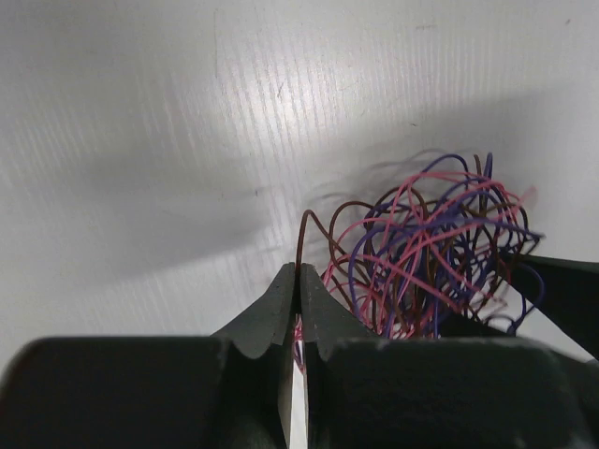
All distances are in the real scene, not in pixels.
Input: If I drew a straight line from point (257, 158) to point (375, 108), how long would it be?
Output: About 2.4 inches apart.
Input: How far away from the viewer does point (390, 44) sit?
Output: Approximately 6.3 inches.
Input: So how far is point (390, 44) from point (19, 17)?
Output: I'd say 5.6 inches.
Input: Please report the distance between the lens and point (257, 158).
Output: The camera is 6.4 inches from point (257, 158).
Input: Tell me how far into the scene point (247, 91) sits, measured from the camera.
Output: Around 6.0 inches.
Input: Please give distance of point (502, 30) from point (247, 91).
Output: It comes to 5.0 inches.
